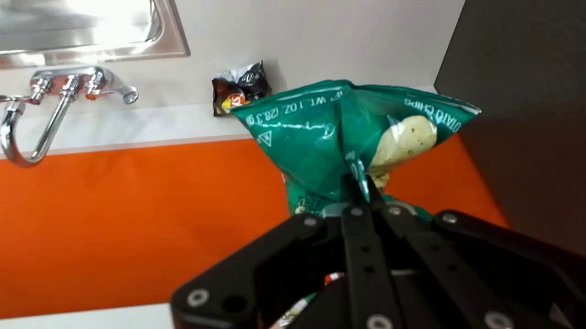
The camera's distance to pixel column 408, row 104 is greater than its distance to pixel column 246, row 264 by 5.2 centimeters.
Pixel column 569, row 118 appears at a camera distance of 31.1 centimeters.
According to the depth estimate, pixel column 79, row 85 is 44.8 centimeters from the camera.
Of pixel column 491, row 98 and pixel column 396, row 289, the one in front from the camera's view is pixel column 396, row 289.
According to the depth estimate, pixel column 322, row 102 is 15.4 centimeters from the camera.
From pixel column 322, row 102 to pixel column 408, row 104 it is 3.8 centimeters.
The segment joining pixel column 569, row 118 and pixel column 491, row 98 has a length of 10.5 centimeters.
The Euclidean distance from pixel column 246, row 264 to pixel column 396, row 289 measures 4.2 centimeters.
